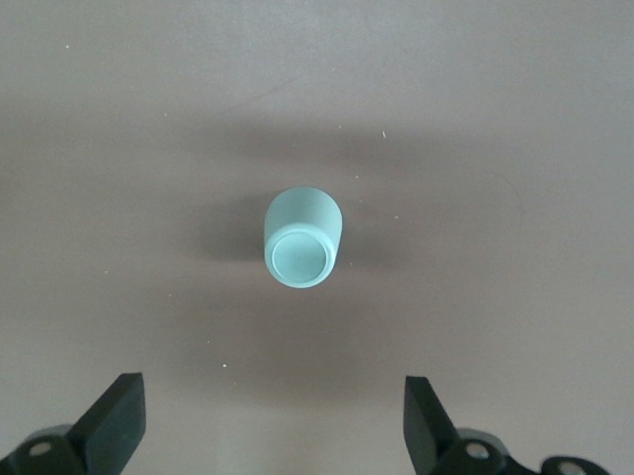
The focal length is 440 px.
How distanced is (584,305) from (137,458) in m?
0.540

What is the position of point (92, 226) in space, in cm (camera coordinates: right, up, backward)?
(-22.2, 1.1, -43.1)

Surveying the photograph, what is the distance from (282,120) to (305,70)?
0.156 feet

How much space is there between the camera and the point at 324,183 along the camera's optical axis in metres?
0.415

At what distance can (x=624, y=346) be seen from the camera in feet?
1.566

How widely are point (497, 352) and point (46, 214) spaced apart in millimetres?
488

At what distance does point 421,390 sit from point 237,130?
0.315 m

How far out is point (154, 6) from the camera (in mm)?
361

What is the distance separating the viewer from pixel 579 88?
38.3 cm

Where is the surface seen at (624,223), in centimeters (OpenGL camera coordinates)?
(29.7, 1.3, -42.8)

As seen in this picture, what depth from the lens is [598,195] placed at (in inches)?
16.45

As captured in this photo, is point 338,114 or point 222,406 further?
point 222,406

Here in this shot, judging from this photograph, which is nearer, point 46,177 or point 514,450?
point 46,177

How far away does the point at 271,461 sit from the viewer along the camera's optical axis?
0.538 m

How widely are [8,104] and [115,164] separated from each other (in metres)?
0.107

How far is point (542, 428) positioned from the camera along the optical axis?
0.517m

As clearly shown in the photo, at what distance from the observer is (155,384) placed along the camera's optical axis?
1.636 ft

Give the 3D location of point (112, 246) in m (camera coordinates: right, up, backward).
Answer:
(-0.206, -0.009, -0.439)

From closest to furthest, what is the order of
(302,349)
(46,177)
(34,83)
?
(34,83) → (46,177) → (302,349)

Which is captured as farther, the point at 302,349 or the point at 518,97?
the point at 302,349

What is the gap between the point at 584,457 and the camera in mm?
533

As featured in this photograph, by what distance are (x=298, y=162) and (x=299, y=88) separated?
6.6cm

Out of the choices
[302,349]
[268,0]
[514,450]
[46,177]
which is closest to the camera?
[268,0]
